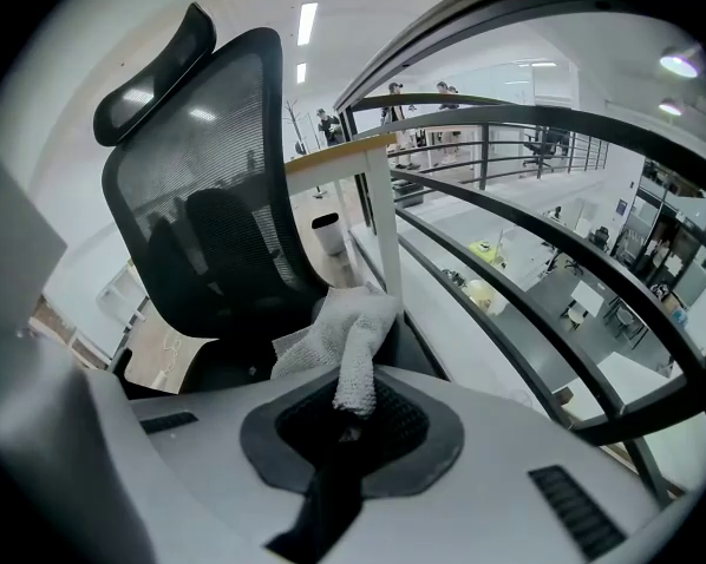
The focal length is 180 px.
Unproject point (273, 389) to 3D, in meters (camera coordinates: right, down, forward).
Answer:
(-0.035, 0.048, 0.069)

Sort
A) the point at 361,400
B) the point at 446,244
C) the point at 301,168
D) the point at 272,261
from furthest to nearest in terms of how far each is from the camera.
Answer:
the point at 446,244 → the point at 301,168 → the point at 272,261 → the point at 361,400

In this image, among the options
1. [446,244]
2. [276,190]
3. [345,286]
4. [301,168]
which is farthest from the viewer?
[345,286]

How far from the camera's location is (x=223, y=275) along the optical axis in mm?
273

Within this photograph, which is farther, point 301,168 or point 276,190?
point 301,168

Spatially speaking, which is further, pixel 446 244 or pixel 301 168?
pixel 446 244

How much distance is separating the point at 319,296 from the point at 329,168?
0.901ft

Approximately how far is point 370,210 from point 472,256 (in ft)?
3.323

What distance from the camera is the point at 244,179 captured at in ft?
0.664

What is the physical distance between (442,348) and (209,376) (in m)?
0.724

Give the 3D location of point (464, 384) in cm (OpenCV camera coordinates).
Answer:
(36.7, 34.3, 48.9)

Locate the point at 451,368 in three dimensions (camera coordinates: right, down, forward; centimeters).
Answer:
(34.2, 30.6, 54.1)

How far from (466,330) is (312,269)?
2.088ft

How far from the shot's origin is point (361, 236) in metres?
1.372

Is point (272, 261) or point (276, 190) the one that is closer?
point (276, 190)

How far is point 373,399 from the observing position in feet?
0.267

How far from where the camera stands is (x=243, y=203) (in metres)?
0.214

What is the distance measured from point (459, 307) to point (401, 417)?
0.750 m

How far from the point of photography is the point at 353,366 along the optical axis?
0.296 ft

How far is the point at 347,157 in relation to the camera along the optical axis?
0.334m

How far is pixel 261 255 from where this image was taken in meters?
0.252

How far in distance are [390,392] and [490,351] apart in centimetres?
67.3

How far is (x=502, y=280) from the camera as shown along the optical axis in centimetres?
33.3
